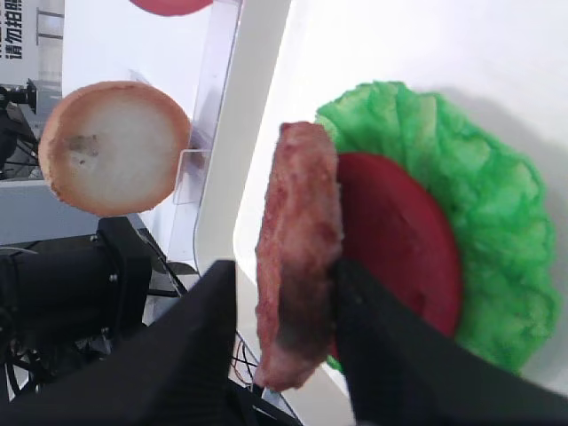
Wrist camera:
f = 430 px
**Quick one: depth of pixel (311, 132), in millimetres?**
Pixel (311, 132) sits about 122 mm away.

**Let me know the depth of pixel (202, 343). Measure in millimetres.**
Its depth is about 80 mm.

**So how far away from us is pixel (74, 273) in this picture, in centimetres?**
Depth: 43.3 cm.

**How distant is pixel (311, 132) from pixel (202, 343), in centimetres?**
Around 6.6 cm.

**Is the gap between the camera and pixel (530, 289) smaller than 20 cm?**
Yes

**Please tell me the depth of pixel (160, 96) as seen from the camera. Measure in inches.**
Its depth is about 11.0 in.

